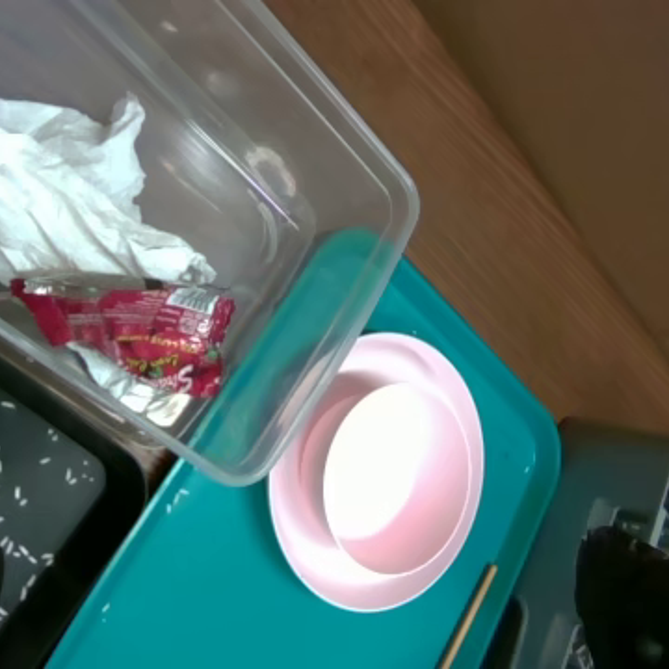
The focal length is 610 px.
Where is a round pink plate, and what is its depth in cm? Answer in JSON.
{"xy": [391, 359], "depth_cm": 42.5}
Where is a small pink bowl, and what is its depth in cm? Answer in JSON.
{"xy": [398, 465], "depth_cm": 43.7}
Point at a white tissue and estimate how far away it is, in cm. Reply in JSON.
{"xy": [12, 179], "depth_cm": 27.0}
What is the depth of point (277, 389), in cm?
32.5
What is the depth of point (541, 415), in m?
0.510
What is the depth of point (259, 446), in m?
0.279
